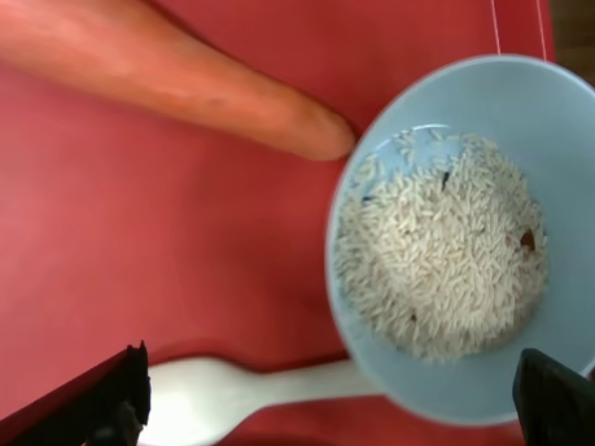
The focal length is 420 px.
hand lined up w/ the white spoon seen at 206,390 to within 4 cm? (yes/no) no
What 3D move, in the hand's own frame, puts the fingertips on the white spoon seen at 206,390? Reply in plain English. You'd move 4.6 cm to the left, 5.0 cm down and 3.9 cm forward.
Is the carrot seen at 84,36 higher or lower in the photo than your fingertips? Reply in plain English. The carrot seen at 84,36 is higher in the photo.
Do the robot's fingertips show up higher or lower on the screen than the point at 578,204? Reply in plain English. In the picture, the robot's fingertips appear lower than the point at 578,204.
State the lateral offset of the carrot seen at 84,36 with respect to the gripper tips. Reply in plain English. Looks like 6.6 cm to the left.
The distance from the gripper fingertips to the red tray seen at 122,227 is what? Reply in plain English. Close to 9.7 cm.
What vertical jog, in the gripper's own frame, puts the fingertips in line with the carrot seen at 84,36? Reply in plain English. 6.8 cm up relative to the gripper axis.
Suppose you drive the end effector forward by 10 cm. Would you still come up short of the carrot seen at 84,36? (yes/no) no
